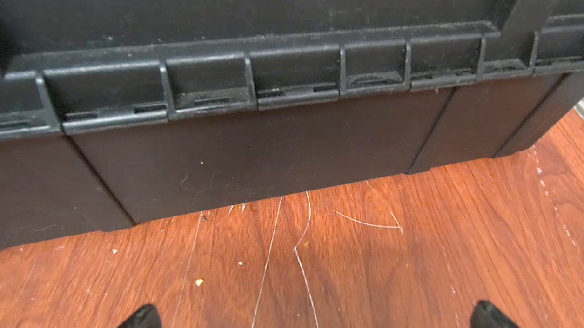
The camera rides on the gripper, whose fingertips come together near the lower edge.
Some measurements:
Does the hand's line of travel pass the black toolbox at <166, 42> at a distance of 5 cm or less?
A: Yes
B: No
B
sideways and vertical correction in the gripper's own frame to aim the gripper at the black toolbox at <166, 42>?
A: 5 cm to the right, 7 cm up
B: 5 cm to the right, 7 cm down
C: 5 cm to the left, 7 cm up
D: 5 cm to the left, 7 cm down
C
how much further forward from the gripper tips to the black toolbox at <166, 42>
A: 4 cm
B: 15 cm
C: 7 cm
A
